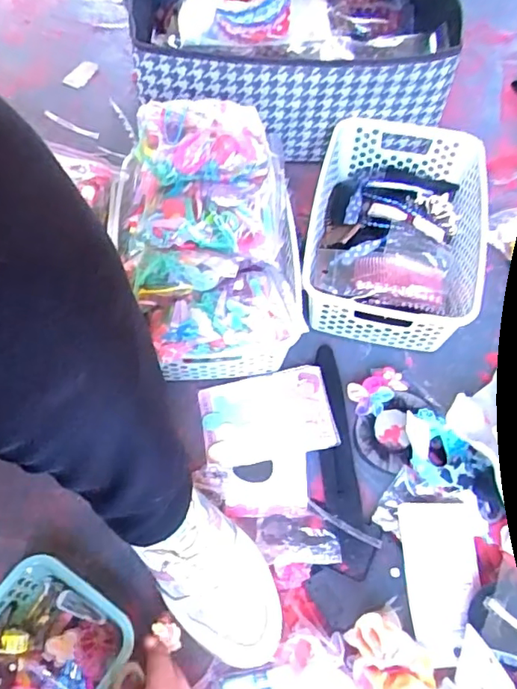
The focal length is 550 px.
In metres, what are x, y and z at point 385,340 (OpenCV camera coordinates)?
(0.148, -0.005, 0.637)

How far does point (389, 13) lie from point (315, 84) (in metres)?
0.221

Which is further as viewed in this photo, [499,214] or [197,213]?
[499,214]

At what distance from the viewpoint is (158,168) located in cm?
53.2

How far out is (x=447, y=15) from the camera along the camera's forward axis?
0.717 metres

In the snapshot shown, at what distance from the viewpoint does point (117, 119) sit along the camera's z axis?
860mm

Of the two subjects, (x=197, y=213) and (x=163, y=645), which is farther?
(x=197, y=213)

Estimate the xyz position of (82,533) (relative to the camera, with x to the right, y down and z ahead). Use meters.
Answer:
(-0.178, 0.191, 0.553)

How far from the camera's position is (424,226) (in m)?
0.678

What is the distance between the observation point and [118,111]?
86.4 centimetres

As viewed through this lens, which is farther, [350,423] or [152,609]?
[350,423]

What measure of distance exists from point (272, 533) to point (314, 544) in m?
0.041

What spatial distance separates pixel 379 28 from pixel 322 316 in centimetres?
42.8

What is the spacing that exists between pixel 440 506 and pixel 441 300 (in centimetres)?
23.2

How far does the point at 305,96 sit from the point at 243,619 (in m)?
0.576

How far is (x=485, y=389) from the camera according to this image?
1.985ft

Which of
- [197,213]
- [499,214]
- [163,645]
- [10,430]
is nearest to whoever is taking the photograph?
[10,430]

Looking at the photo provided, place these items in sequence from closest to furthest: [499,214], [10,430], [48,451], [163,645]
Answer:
1. [10,430]
2. [48,451]
3. [163,645]
4. [499,214]

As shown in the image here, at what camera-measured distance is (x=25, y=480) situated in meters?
0.577

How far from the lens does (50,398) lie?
0.765ft

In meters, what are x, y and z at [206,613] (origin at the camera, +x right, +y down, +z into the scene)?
(-0.044, 0.230, 0.469)

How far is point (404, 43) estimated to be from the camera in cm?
73.3

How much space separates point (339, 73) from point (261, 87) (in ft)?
0.300
